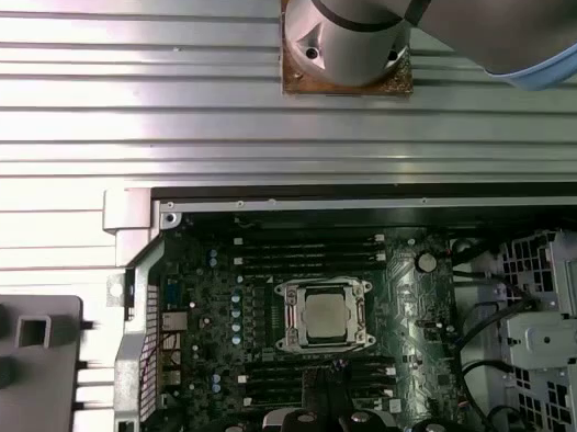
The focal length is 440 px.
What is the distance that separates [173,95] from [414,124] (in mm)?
277

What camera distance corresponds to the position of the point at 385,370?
1.494 feet

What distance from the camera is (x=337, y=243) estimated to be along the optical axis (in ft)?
1.530

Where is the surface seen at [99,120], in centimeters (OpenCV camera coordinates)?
(-21.3, -10.8, 49.3)

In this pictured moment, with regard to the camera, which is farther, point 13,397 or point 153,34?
point 153,34

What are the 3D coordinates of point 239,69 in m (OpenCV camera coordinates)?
(-0.057, -0.171, 0.509)

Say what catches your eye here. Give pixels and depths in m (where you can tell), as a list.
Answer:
- cpu (324,316)
- grey plastic fixture (3,379): 0.441 m

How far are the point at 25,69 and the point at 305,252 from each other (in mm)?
376

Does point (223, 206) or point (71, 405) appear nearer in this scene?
point (223, 206)

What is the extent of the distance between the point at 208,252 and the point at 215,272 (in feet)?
0.073

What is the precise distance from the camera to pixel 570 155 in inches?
19.22

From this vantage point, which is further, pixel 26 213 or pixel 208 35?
pixel 208 35

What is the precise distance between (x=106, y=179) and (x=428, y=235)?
35.9 cm

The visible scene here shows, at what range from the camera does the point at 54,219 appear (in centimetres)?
47.8

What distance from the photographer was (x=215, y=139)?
1.609 ft

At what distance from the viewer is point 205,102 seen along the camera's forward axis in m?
0.502

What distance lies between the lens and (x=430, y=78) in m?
0.504

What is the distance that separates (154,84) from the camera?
1.650 feet
